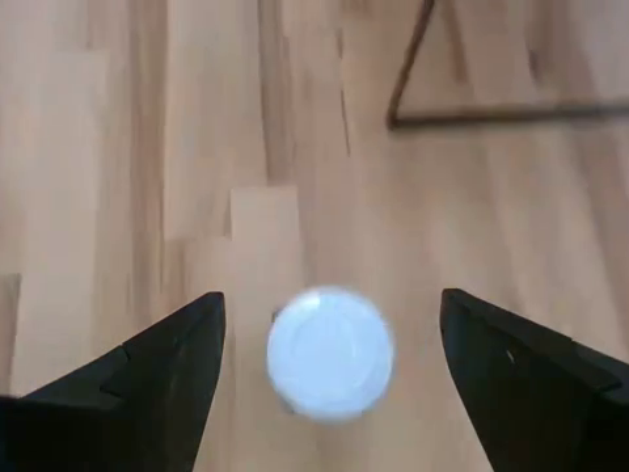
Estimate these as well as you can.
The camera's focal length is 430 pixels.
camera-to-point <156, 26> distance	32 centimetres.
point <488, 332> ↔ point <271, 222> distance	20 centimetres.
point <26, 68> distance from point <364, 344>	32 centimetres.
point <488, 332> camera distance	9 centimetres.
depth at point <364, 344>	15 centimetres.
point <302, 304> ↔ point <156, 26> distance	27 centimetres.
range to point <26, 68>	30 centimetres.
